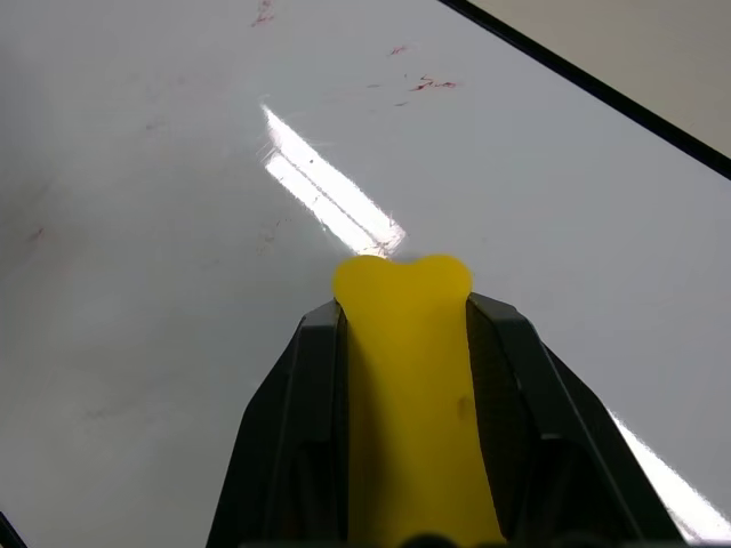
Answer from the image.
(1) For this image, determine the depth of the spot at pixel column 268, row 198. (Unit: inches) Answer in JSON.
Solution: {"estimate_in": 5.3}
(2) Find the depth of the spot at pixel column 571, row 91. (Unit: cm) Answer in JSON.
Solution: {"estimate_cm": 13.5}
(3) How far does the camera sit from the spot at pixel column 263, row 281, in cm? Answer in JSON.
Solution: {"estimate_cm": 12.8}
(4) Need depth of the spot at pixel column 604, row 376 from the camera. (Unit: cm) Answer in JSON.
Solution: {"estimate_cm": 11.3}
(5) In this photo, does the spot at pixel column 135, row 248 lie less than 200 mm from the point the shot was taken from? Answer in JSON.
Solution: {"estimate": true}
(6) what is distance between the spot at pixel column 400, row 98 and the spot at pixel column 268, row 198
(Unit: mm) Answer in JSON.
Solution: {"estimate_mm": 51}
